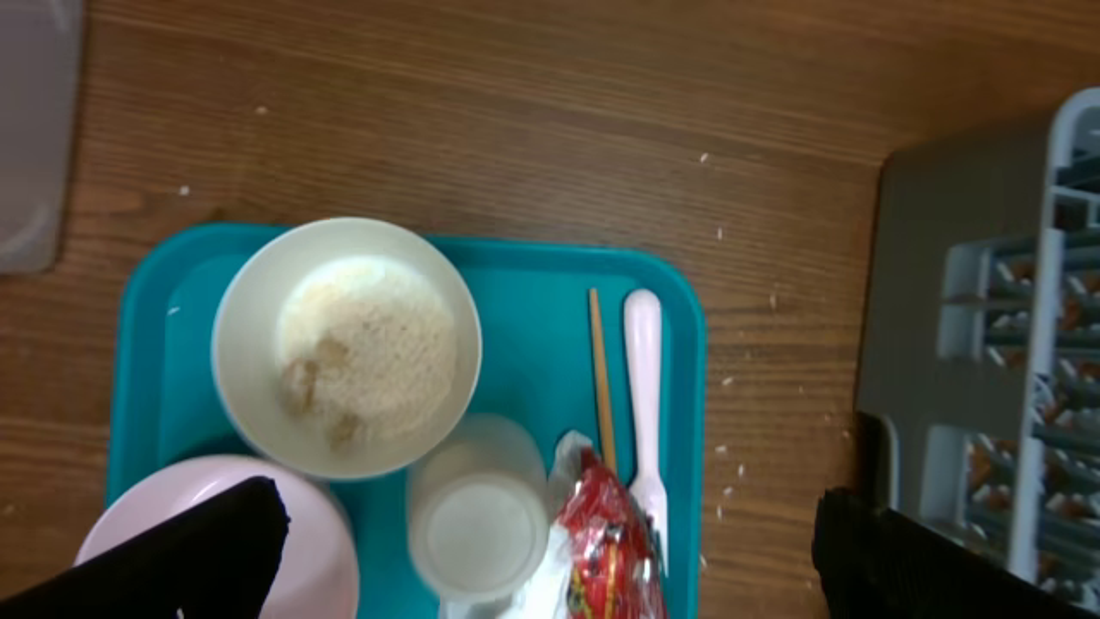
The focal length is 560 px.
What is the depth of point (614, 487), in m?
0.275
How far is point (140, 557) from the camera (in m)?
0.065
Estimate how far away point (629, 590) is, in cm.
27.8
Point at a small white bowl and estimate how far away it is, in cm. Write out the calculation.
Pixel: (330, 239)
Opposite edges: (212, 349), (480, 349)
Size in pixels = 480 - 212 = 268 px
Physical size ≈ 12.0 cm
Depth = focal length · physical size / size in pixels = 560 · 12.0 / 268 = 25.1 cm
